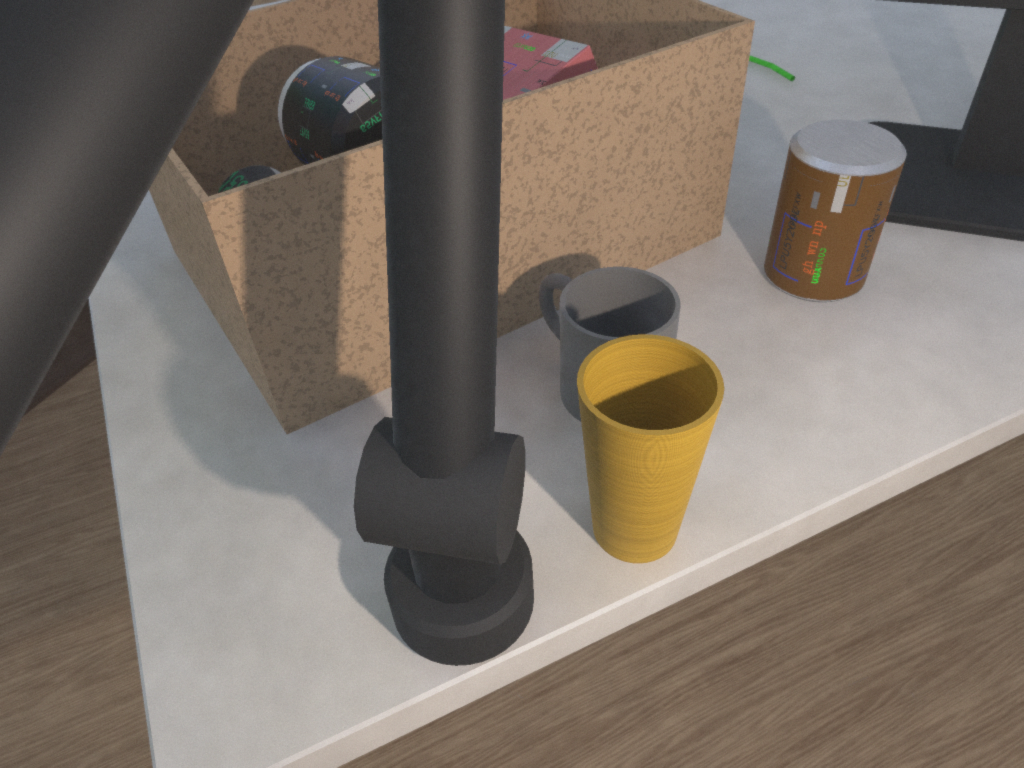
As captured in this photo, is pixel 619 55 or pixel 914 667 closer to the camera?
pixel 619 55

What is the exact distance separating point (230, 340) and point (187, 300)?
79mm

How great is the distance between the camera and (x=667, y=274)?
61.1 centimetres

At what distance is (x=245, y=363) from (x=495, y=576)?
26.5cm

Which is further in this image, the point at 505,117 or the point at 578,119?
the point at 578,119

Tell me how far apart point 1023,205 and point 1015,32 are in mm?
133

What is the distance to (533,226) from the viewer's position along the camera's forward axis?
52.3cm

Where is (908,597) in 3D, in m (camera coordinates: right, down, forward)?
(0.569, 0.307, 1.125)

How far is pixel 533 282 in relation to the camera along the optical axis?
1.816 feet

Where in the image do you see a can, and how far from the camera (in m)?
[832, 208], 0.521 m

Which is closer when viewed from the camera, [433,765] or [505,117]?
[505,117]

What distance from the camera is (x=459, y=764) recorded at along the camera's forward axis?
988 mm

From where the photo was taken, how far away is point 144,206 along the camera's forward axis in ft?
2.378

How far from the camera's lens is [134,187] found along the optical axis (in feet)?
0.517

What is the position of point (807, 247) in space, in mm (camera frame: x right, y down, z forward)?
(206, -95, 548)

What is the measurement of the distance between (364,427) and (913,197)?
49.2 centimetres

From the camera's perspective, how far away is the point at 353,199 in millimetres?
435

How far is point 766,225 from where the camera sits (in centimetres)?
65.3
